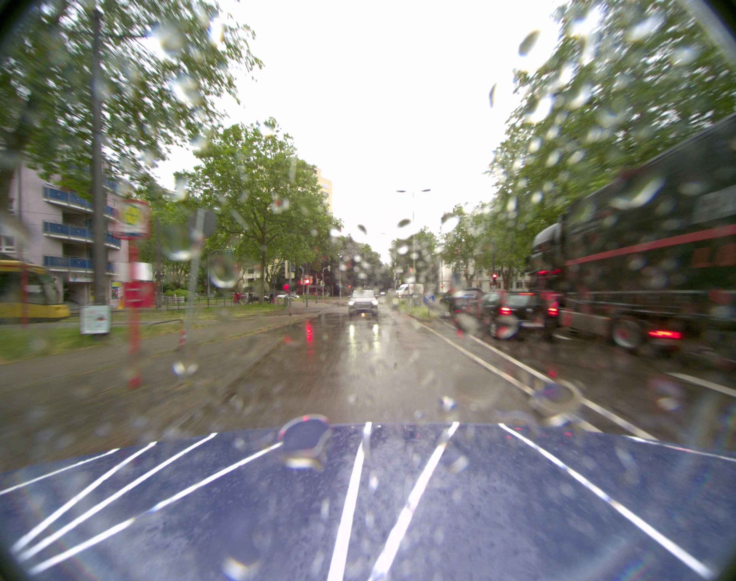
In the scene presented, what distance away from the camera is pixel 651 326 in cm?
520

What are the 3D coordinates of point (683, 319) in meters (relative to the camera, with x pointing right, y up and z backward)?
(5.49, -0.45, -4.53)

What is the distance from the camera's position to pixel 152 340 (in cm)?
924

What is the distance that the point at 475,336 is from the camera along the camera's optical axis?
8.39 m

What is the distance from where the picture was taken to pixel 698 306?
426 cm

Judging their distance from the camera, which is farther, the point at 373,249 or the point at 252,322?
the point at 373,249

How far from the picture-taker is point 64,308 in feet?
40.8

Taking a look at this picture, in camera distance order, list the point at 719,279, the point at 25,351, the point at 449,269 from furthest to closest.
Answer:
1. the point at 449,269
2. the point at 25,351
3. the point at 719,279

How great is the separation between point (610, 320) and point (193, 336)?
13.2 meters

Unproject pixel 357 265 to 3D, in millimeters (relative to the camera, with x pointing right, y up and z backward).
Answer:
(-3442, 7659, -71481)

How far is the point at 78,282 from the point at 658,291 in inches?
1400

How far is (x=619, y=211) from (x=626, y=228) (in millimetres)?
492

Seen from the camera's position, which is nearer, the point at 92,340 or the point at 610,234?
the point at 610,234

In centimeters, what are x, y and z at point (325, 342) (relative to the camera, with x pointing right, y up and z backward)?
(-145, -161, -849)

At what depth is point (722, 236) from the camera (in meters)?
3.95

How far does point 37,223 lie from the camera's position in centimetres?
1980

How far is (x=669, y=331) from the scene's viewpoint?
4.97 meters

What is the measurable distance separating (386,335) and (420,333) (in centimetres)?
127

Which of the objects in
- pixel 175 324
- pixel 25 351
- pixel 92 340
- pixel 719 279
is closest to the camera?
pixel 719 279

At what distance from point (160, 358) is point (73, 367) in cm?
157

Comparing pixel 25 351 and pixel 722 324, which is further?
pixel 25 351

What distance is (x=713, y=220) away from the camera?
159 inches

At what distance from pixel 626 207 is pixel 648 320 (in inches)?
98.8
